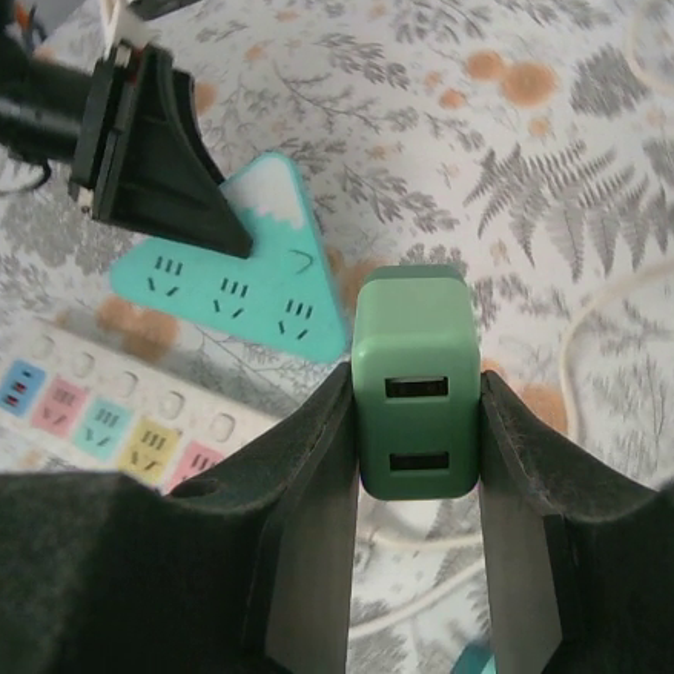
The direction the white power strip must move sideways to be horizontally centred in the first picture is right.
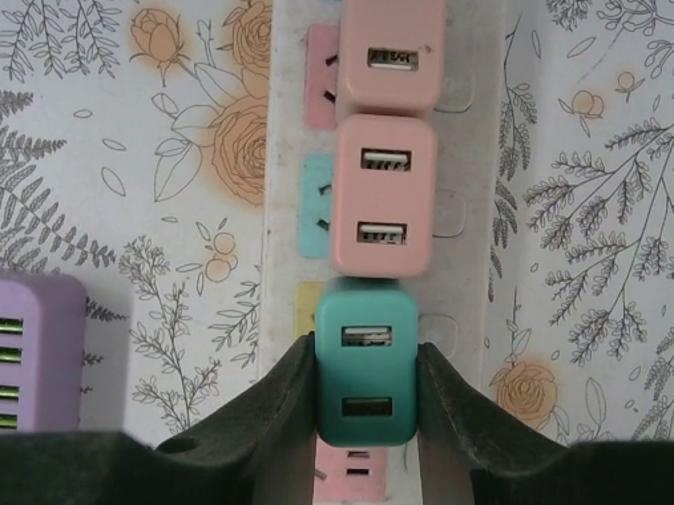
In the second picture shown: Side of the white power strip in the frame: right.
